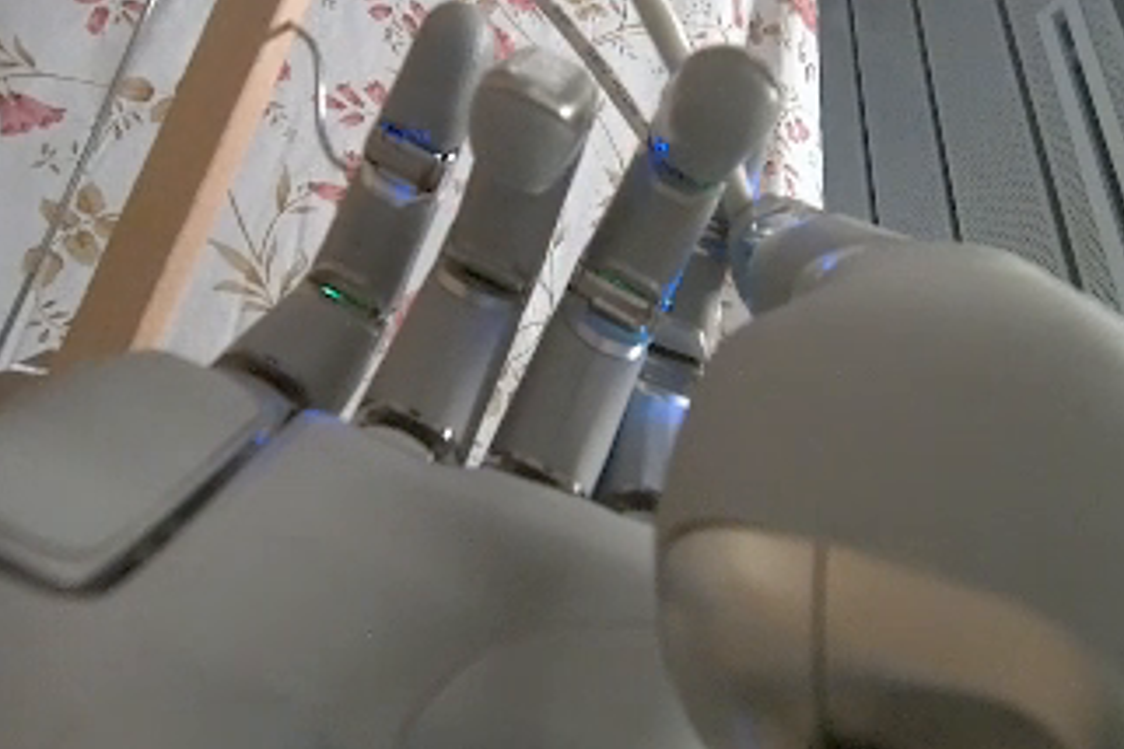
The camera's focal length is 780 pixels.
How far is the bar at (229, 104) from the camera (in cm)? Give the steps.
True size: about 2.9 cm
Opposite edges: (181, 83), (261, 119)
Size in pixels = sqrt((261 - 181)^2 + (119 - 83)^2) = 88 px
Depth = focal length * true size / size in pixels = 780 * 2.9 / 88 = 25.7 cm
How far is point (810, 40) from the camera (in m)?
0.93
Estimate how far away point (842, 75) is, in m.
2.15
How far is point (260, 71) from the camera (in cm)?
26.0
